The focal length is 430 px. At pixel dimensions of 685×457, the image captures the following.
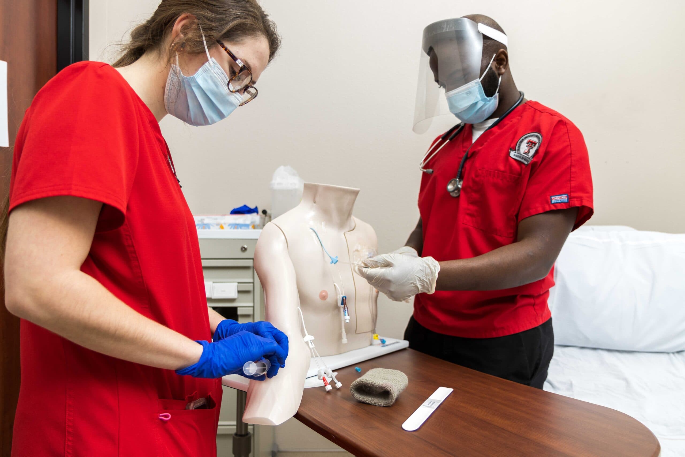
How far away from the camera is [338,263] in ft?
4.43

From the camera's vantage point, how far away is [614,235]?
2143 millimetres

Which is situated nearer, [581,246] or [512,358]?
[512,358]

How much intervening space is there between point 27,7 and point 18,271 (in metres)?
1.72

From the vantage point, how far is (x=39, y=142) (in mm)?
580

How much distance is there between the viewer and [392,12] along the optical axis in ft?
7.89

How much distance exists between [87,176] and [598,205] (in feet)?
8.41

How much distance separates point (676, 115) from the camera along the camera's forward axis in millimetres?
2320

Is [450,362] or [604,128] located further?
[604,128]

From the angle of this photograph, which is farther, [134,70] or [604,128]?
[604,128]

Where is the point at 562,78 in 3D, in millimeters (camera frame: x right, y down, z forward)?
(1215, -831, 2361)

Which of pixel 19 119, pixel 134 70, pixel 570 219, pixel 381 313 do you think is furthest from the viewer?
pixel 381 313

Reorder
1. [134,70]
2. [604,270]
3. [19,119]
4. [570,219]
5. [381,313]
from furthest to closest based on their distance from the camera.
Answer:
1. [381,313]
2. [604,270]
3. [19,119]
4. [570,219]
5. [134,70]

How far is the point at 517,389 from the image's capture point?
1.09 metres

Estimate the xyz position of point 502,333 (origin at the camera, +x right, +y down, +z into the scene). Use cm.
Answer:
(51, 33, 136)

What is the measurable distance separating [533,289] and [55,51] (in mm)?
2228

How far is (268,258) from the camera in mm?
1190

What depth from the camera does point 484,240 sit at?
1408 millimetres

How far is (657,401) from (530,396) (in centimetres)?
97

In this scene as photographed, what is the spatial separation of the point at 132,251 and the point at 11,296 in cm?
17

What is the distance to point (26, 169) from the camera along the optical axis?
58 centimetres

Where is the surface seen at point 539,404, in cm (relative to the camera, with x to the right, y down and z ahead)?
(47, 42, 102)

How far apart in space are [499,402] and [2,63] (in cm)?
196
